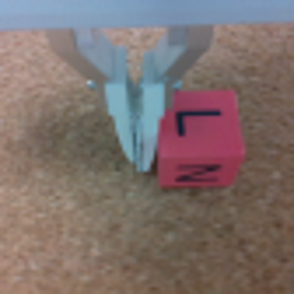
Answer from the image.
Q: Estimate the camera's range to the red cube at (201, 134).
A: Looks like 0.170 metres.
